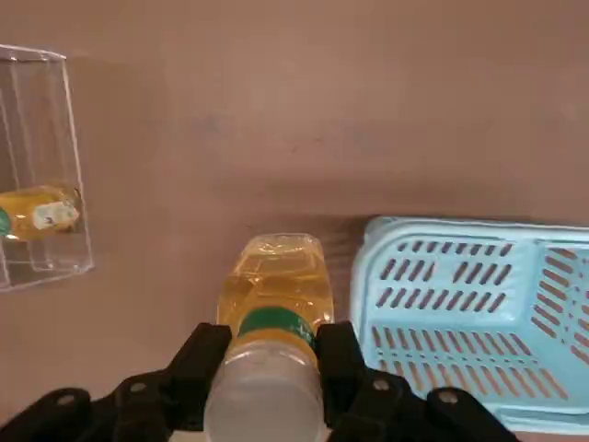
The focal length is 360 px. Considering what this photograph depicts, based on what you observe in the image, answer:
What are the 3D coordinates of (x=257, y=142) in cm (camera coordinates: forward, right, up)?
(50.4, -5.7, 11.7)

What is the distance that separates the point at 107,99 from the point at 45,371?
480 mm

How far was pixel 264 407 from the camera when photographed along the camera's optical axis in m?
0.100

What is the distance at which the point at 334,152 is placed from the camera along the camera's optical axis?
19.86 inches

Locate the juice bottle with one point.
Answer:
(274,304)

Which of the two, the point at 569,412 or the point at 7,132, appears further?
the point at 7,132

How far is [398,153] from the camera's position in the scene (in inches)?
19.75

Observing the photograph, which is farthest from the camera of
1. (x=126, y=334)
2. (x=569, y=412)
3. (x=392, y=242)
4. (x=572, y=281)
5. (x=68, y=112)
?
(x=126, y=334)

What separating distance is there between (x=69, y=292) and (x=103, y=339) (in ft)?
0.316

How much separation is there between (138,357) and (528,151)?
2.258 ft

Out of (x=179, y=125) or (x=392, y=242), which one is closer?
(x=392, y=242)

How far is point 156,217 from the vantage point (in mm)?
538

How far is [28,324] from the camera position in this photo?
59.3cm

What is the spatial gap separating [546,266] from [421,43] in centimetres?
35.7

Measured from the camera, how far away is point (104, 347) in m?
0.599

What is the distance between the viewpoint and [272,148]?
19.91 inches

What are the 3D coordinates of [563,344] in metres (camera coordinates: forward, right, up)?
(0.469, 0.354, -0.160)

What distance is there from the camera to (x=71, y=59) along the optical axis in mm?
483
